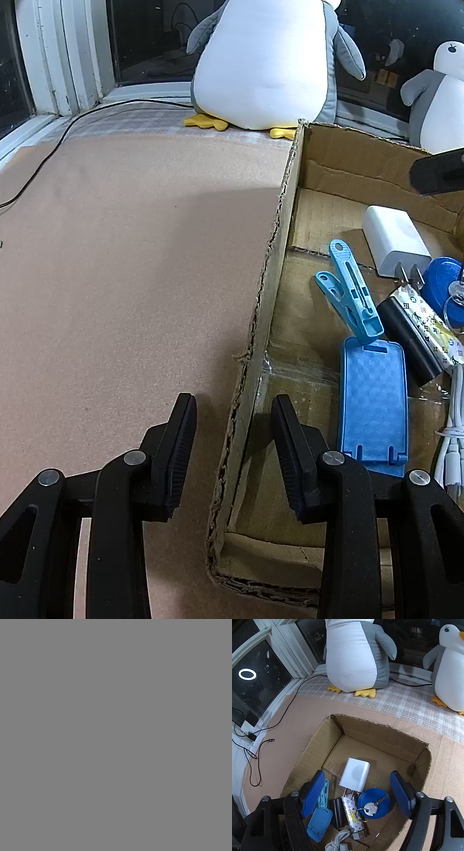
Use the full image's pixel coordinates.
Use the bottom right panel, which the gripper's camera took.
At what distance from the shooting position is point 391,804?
13.3 cm

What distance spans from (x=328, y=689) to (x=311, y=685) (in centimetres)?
13.6

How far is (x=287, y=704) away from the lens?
39.9 centimetres

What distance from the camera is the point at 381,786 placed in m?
0.152

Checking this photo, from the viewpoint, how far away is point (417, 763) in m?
0.137

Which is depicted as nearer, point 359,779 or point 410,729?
point 359,779

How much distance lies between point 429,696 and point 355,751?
230mm

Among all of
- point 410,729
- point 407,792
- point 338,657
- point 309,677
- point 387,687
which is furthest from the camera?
point 309,677

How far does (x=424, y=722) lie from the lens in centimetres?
18.6

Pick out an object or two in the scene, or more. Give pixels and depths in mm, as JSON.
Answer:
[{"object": "blue phone stand", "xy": [319, 822], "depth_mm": 145}, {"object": "white charger", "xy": [355, 774], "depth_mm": 153}, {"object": "patterned lighter", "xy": [352, 813], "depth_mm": 138}, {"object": "key", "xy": [375, 804], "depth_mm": 127}, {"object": "black block", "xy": [337, 811], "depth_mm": 144}, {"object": "open cardboard box", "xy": [317, 744], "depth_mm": 183}]

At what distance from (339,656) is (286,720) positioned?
0.270 metres

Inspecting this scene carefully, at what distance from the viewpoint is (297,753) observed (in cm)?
25.2

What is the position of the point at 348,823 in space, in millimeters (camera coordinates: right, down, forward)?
(-2, 138, 133)

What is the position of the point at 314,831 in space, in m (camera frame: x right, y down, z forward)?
(-0.068, 0.176, 0.137)

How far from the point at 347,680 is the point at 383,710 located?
11.5 cm

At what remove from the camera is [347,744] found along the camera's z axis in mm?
210

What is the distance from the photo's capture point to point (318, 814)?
0.503ft

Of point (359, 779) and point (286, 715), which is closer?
point (359, 779)
